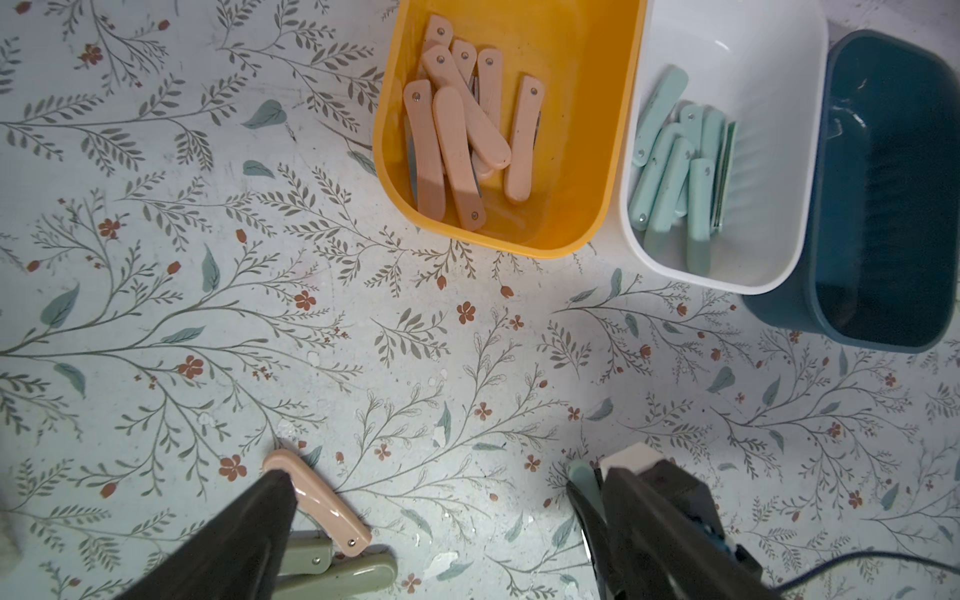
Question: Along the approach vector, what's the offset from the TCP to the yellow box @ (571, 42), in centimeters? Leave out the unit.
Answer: 29

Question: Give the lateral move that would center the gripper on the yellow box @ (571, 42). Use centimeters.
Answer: 10 right

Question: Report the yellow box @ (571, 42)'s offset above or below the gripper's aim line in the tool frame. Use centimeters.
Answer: 14 up

